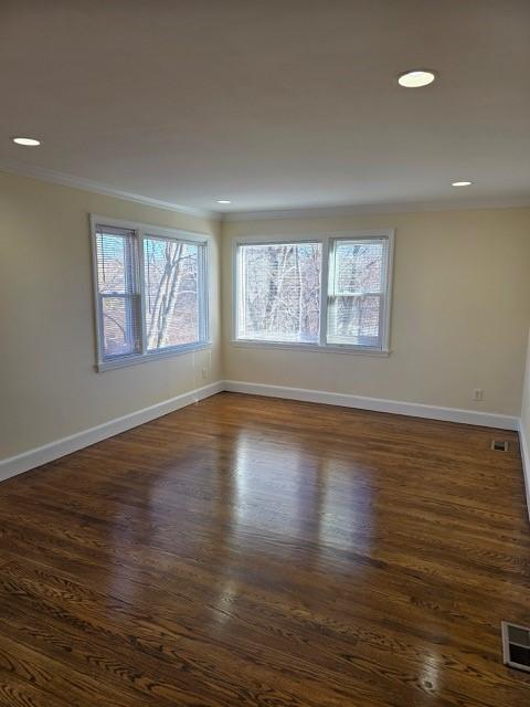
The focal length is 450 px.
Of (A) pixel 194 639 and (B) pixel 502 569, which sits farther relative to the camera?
(B) pixel 502 569

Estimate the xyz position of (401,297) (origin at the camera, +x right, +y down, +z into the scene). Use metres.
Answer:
(1.56, -0.64, 5.18)

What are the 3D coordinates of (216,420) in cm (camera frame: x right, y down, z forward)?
(-55, 76, 514)

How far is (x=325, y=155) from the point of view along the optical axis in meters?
3.03

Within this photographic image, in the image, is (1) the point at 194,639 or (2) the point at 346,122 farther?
(2) the point at 346,122

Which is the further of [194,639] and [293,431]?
[293,431]

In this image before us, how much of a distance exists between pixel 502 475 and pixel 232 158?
3257 millimetres

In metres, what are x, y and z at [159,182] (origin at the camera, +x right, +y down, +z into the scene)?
(-0.92, -1.49, 3.96)

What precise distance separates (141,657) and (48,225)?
3227 mm

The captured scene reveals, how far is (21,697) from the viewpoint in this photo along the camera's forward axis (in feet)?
5.64

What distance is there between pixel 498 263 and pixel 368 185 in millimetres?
1750

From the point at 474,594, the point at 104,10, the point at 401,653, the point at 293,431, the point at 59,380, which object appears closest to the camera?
the point at 104,10

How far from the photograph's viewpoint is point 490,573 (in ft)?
8.04

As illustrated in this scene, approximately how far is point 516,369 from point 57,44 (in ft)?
15.7

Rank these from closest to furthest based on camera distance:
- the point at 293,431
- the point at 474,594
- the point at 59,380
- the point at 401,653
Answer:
the point at 401,653 → the point at 474,594 → the point at 59,380 → the point at 293,431

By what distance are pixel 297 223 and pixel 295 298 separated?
0.93 m

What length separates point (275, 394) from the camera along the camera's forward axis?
6137mm

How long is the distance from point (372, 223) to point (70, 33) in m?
4.14

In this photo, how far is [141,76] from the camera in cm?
188

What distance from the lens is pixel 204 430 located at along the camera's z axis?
4.79 meters

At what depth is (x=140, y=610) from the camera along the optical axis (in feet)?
7.07

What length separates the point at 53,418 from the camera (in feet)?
12.9

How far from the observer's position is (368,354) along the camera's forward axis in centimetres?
546
